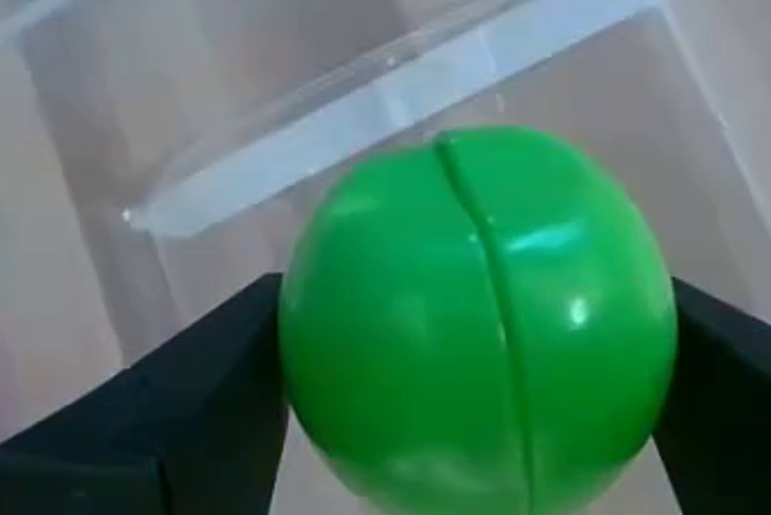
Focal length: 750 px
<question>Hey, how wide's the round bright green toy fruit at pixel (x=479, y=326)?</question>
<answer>4.6 centimeters</answer>
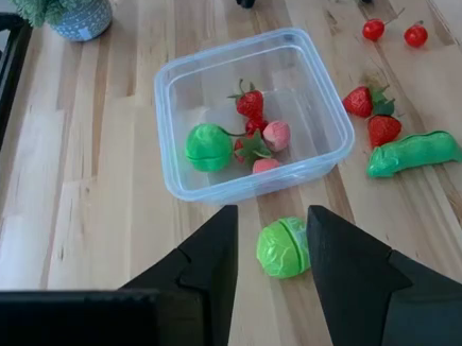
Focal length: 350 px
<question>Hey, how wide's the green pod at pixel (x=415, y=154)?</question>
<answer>3.2 centimeters</answer>
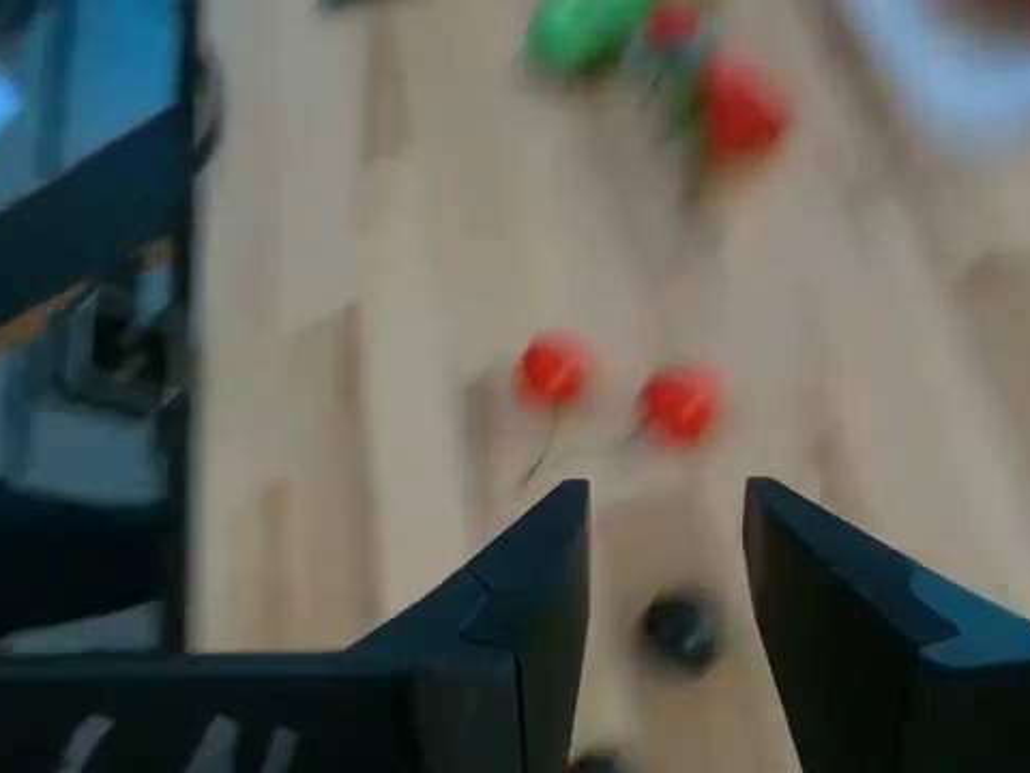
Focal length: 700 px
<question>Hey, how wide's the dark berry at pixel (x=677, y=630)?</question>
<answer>2.2 centimeters</answer>
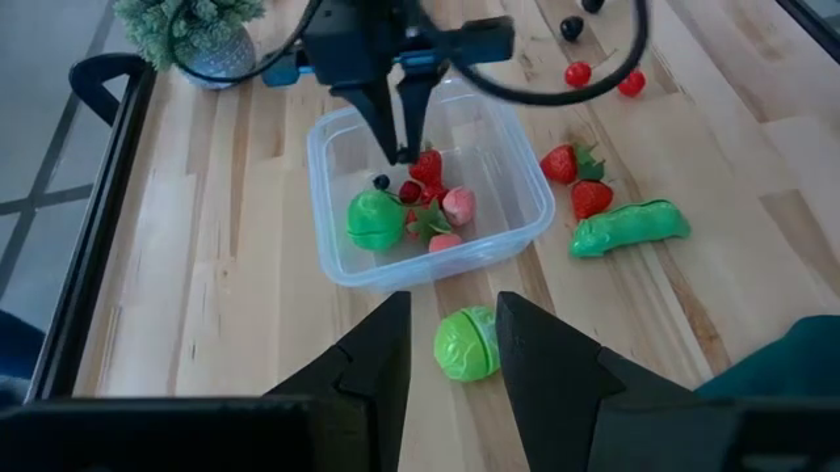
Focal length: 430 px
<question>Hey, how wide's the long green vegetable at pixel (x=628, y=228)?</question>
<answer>2.9 centimeters</answer>
